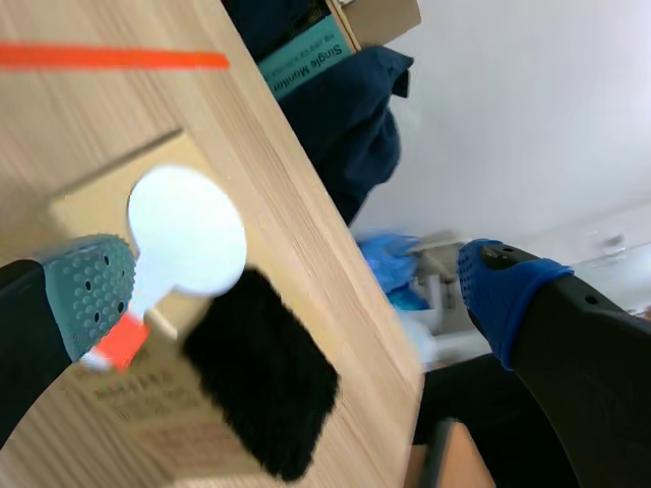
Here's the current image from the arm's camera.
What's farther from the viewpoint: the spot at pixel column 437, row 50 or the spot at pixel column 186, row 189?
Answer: The spot at pixel column 437, row 50, I'd say.
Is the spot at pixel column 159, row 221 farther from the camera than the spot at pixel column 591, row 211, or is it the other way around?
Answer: The spot at pixel column 591, row 211 is further.
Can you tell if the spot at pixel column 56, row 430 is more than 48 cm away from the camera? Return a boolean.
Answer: false
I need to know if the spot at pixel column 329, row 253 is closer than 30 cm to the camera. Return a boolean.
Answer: false
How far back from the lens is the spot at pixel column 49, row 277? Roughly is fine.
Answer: Its depth is about 8 cm.
